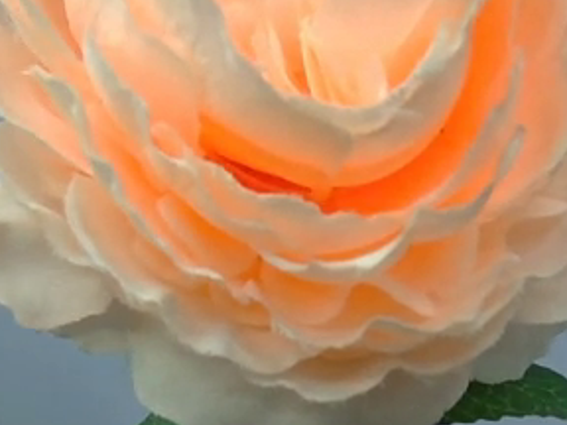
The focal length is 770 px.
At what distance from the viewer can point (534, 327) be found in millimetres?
83

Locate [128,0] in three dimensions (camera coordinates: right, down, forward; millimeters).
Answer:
(-14, -19, 73)

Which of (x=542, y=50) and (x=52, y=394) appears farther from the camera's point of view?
(x=52, y=394)

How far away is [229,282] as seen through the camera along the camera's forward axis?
0.07 metres

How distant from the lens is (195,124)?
0.07 metres

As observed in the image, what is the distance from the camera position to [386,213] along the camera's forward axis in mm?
72

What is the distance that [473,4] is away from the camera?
0.238ft

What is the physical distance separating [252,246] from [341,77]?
1.8 cm

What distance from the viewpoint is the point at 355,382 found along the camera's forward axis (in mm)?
75

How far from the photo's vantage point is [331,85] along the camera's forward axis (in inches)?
2.91

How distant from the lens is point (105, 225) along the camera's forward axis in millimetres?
74

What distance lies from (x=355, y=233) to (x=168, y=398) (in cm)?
2.8

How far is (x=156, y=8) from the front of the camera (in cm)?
7.2

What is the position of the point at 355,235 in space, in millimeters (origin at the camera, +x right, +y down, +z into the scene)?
(7, 2, 71)

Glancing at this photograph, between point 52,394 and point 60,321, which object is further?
point 52,394

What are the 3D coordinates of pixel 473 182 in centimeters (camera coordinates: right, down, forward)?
(1.8, -0.3, 7.3)

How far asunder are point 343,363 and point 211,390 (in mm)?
14

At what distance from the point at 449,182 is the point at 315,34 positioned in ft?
0.06

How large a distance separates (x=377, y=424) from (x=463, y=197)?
27 mm

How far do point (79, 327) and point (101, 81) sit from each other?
25 mm
